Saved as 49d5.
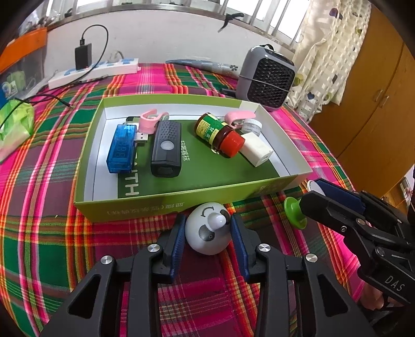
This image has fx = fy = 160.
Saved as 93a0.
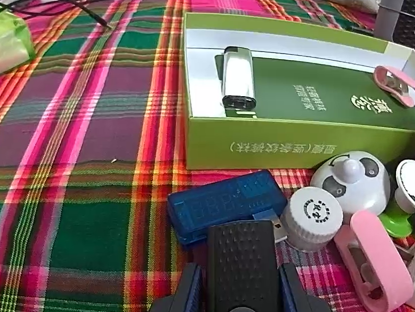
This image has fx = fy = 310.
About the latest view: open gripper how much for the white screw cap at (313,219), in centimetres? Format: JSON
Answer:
{"estimate_cm": 2.6}
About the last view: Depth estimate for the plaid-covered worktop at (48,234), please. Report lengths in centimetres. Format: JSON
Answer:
{"estimate_cm": 12.7}
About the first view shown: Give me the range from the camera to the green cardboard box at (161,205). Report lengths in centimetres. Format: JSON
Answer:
{"estimate_cm": 11.0}
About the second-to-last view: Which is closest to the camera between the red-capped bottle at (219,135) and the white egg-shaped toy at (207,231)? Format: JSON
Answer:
{"estimate": "white egg-shaped toy"}
